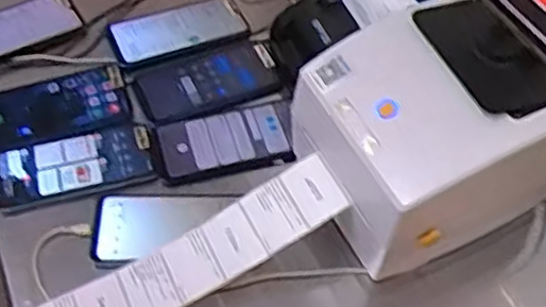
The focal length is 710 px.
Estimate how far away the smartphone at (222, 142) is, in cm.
75.5
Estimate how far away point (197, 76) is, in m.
0.806
